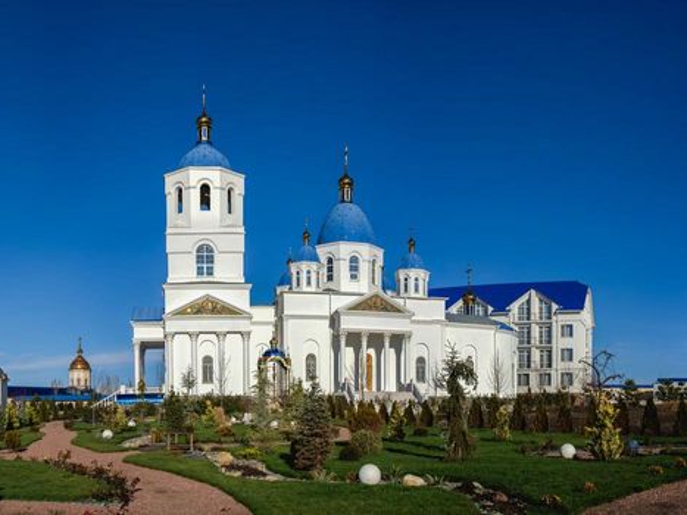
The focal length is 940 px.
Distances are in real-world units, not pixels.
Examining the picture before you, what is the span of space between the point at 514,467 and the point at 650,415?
13731 millimetres

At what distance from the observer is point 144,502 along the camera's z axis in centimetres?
1875

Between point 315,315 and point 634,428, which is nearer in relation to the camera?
point 634,428

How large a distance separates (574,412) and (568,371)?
30.5 m

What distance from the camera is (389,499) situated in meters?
17.8

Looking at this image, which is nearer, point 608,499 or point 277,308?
point 608,499

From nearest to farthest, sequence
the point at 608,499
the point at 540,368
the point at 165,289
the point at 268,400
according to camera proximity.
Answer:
the point at 608,499 < the point at 268,400 < the point at 165,289 < the point at 540,368

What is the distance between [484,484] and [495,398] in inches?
1018

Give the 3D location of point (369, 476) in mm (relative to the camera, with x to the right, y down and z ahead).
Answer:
(576, 4722, 20396)

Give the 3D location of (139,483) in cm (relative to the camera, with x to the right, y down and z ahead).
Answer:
(-455, 505, 2154)

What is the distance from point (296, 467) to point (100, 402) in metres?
34.2

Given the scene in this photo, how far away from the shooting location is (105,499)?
759 inches

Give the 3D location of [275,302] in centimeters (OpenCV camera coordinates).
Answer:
(-449, 300, 6355)

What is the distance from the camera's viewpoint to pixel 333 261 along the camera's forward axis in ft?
212

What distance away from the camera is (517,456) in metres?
25.3

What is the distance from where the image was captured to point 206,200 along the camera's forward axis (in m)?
61.3

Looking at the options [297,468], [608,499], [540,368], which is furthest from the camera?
[540,368]

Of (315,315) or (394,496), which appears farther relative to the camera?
(315,315)

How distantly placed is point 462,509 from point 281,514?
10.5 feet

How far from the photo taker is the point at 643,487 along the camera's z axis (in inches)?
733

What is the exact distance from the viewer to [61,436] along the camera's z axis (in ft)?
126

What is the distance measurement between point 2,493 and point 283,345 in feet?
129

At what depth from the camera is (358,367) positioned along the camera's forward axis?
206 ft
